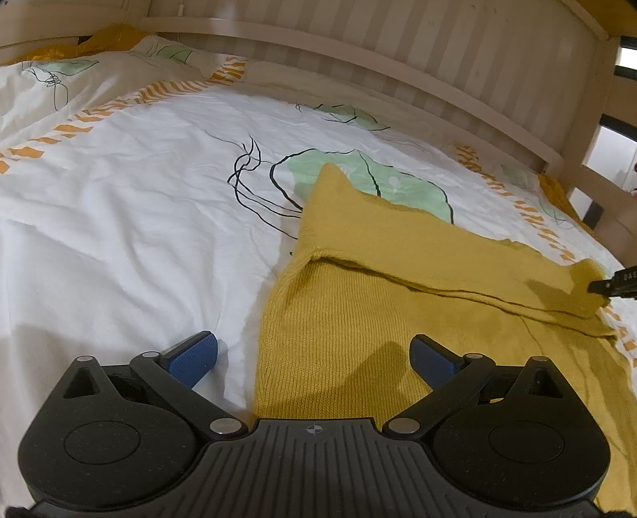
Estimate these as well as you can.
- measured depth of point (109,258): 0.129 metres
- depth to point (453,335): 0.160 metres
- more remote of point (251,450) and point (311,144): point (311,144)
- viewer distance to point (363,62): 0.833 metres
